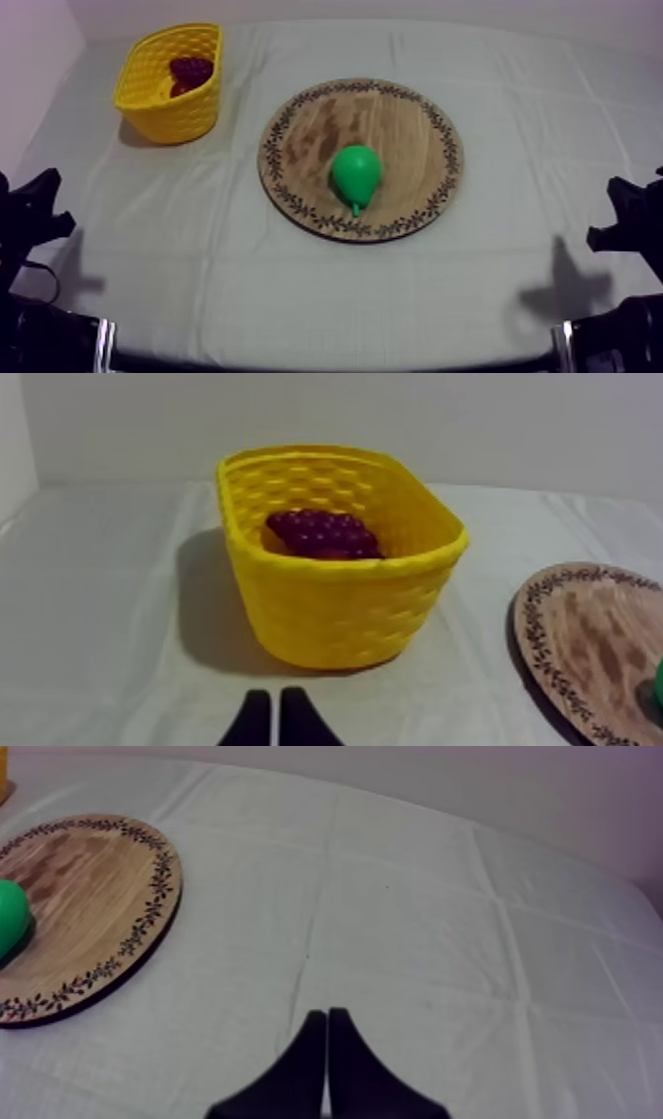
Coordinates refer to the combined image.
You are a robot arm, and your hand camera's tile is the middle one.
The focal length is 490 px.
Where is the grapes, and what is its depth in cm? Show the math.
Location: (322, 534)
Endpoints: (273, 534), (375, 534)
Size in pixels = 375 - 273 = 102 px
Real size ~ 10.8 cm
Distance = focal length * real size / size in pixels = 490 * 10.8 / 102 = 51.9 cm
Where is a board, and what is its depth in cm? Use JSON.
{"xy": [597, 663], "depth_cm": 38.4}
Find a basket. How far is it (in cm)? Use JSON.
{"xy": [345, 606], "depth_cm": 34.9}
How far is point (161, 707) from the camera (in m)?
0.37
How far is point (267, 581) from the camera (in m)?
0.35
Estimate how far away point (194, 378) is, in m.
0.64
